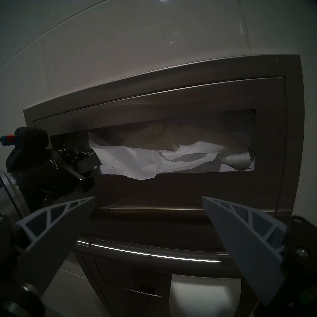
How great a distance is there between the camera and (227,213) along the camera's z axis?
8.2 centimetres

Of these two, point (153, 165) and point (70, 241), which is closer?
point (70, 241)

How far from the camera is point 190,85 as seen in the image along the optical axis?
0.584 ft

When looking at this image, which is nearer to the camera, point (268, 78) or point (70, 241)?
point (70, 241)

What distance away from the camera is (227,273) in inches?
6.67

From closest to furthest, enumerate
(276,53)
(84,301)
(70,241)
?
(70,241)
(276,53)
(84,301)

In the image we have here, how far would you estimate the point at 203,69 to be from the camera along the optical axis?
0.170 m

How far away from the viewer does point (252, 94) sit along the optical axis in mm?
165

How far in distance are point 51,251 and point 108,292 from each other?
0.475 metres

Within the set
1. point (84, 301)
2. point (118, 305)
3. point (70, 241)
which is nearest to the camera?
point (70, 241)

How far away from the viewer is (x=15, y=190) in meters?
0.151

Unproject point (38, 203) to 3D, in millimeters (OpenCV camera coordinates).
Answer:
(-152, 58, 174)

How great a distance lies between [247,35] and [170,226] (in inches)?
11.51

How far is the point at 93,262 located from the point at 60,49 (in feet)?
1.463

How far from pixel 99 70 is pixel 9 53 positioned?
0.246m

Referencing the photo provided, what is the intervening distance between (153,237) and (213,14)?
1.140 ft

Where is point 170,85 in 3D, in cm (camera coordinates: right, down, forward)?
(1.5, -8.8, 18.3)

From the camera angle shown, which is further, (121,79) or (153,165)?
(153,165)

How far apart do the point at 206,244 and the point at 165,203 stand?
0.104 m

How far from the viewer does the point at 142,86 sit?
191mm

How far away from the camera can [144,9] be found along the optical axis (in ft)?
0.543

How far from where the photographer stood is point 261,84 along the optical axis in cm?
15.9

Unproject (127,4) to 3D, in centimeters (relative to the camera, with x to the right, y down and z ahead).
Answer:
(-3.9, -20.2, 16.7)
